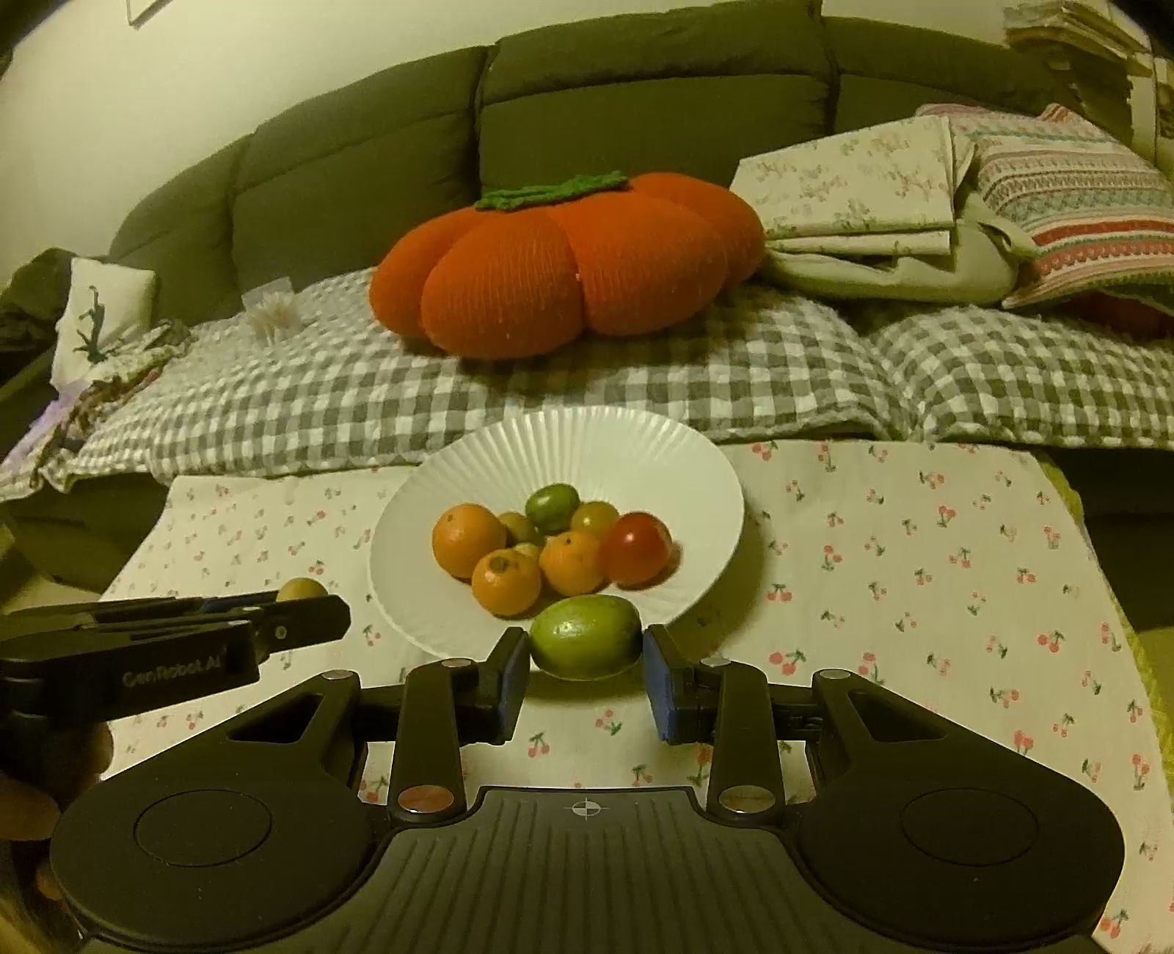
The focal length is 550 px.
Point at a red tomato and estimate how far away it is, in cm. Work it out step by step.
Pixel: (636, 549)
Edges: (637, 512), (637, 588)
Apparent size = 588 - 512 = 76 px
Real size ~ 3.7 cm
Depth = focal length * real size / apparent size = 550 * 3.7 / 76 = 26.8 cm
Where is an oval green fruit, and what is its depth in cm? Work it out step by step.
Pixel: (587, 635)
Edges: (585, 596), (585, 680)
Apparent size = 680 - 596 = 84 px
Real size ~ 2.1 cm
Depth = focal length * real size / apparent size = 550 * 2.1 / 84 = 13.8 cm
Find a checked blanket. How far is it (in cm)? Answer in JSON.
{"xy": [587, 381], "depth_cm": 40.1}
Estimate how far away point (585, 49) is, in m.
0.65
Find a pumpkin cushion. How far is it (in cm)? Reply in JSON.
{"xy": [564, 260], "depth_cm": 35.6}
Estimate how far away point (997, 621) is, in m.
0.22
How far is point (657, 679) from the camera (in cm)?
11.2
